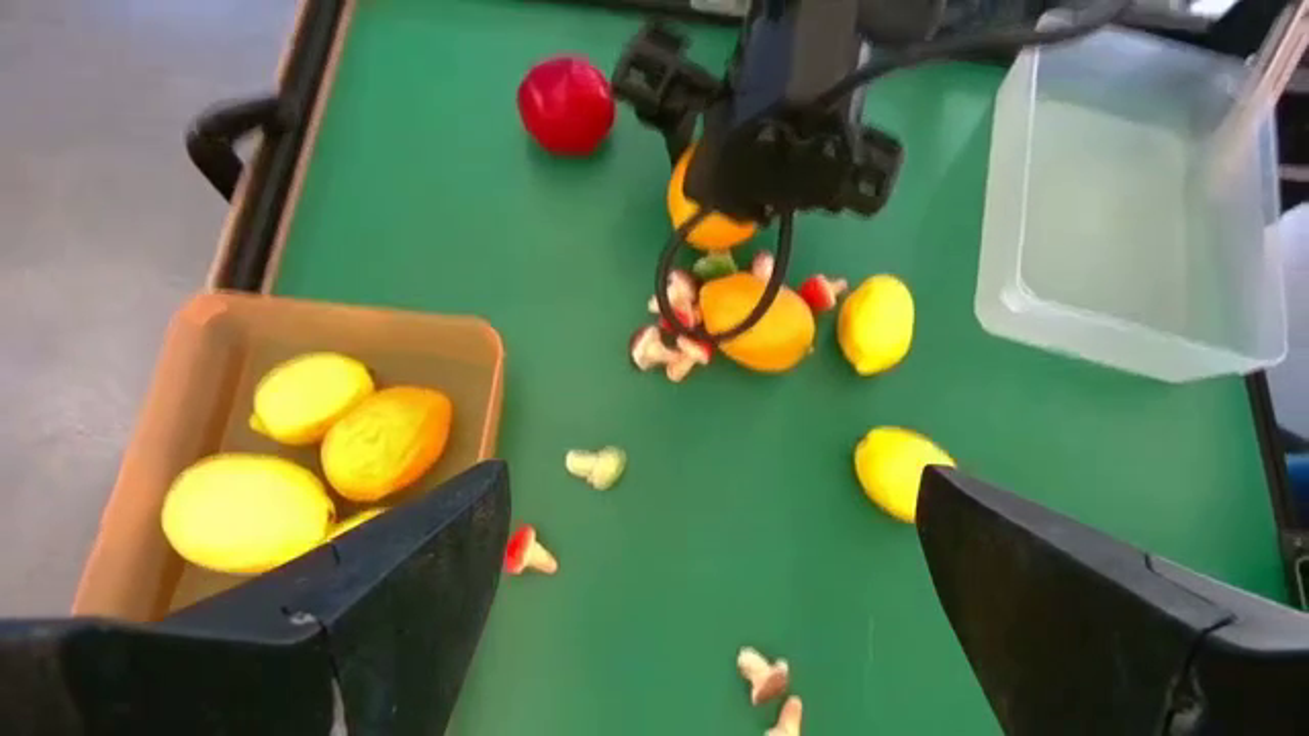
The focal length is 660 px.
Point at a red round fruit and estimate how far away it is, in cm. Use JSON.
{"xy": [563, 103], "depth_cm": 45.7}
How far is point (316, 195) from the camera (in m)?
0.476
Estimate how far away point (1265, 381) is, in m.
0.492
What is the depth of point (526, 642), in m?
0.396
